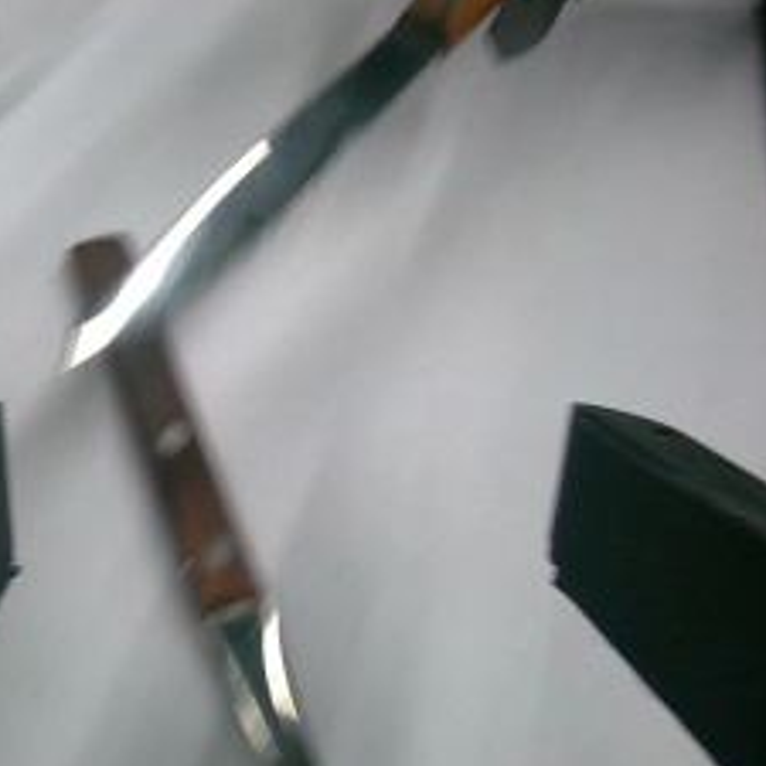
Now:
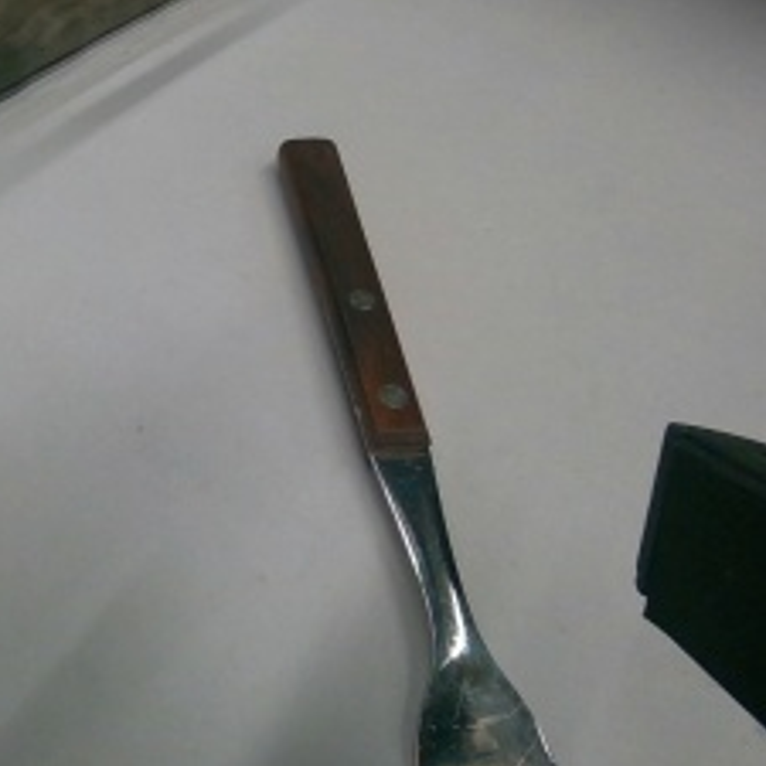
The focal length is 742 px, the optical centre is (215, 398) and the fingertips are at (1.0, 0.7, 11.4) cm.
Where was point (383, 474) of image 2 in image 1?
[223, 638]
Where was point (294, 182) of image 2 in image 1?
[87, 291]
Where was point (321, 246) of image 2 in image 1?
[123, 379]
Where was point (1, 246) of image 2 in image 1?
out of view
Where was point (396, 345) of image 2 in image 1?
[215, 491]
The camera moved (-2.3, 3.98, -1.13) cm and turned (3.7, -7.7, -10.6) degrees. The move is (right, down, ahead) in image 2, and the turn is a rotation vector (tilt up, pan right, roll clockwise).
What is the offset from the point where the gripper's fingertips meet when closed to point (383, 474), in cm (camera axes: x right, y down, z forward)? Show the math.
Match in image 1: (223, 638)
Lens distortion: small
With the camera's turn undone = (223, 638) rotated by (-3.7, 7.7, 10.6) degrees = (274, 700)
Parallax in y = 700 − 474 = 226 px
Pixels from centre = 700 − 398 = 302 px
Depth = (focal length × move down − pixels from centre × move ahead) / parallax = (742 × 3.98 − 302 × (-1.13)) / 226 = (2953.16 − (-341.26)) / 226 = 3294.42 / 226 = 14.6 cm
Right of the camera = (x − centre x) × depth / focal length = (383 − 215) × 14.6 / 742 = 3.3 cm
Down from the camera = (y − centre y) × depth / focal length = (474 − 398) × 14.6 / 742 = 1.5 cm
From the fingertips = (right, down, depth) − fingertips = (3.3, 1.5, 14.6) − (1.0, 0.7, 11.4) = (2.3, 0.8, 3.2) cm
Is that point where the fingertips would close? no
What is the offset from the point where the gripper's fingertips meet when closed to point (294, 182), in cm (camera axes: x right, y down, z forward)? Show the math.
Match in image 1: (87, 291)
Lens distortion: small
With the camera's turn undone = (87, 291) rotated by (-3.7, 7.7, 10.6) degrees = (205, 328)
Parallax in y = 328 − 182 = 146 px
Pixels from centre = 328 − 398 = -70 px
Depth = (focal length × move down − pixels from centre × move ahead) / parallax = (742 × 3.98 − (-70) × (-1.13)) / 146 = (2953.16 − 79.1) / 146 = 2874.06 / 146 = 19.7 cm
Right of the camera = (x − centre x) × depth / focal length = (294 − 215) × 19.7 / 742 = 2.1 cm
Down from the camera = (y − centre y) × depth / focal length = (182 − 398) × 19.7 / 742 = -5.7 cm
From the fingertips = (right, down, depth) − fingertips = (2.1, -5.7, 19.7) − (1.0, 0.7, 11.4) = (1.1, -6.4, 8.3) cm
Is that point where the fingertips would close? no
